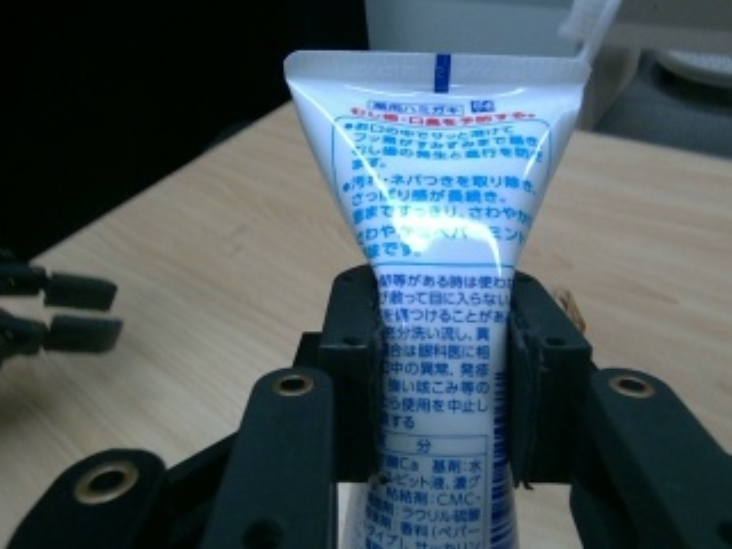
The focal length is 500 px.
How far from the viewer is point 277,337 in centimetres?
35.2

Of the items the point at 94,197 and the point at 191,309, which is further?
the point at 94,197

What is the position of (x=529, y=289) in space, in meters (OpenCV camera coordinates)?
(0.032, 0.003, 0.096)

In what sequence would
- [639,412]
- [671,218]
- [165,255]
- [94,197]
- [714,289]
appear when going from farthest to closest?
[94,197]
[165,255]
[671,218]
[714,289]
[639,412]

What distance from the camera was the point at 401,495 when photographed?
87mm

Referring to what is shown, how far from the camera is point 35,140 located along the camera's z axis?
0.98 m

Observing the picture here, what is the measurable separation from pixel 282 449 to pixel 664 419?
1.89 inches

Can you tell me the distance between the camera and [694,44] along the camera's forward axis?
1.16 metres

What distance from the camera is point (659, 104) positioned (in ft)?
5.26

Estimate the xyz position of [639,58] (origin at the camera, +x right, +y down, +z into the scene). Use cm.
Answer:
(101.0, -79.9, 178.0)

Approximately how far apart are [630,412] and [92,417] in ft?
1.13

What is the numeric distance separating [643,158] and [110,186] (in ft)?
3.55

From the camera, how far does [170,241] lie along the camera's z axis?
1.499ft

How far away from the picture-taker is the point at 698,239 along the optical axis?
354 mm

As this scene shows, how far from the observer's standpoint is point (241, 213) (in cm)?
47.1

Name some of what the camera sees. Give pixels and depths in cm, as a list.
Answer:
- white toothpaste tube (442, 241): 9.1 cm

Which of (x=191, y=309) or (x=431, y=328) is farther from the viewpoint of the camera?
(x=191, y=309)

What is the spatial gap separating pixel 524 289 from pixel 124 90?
46.95 inches
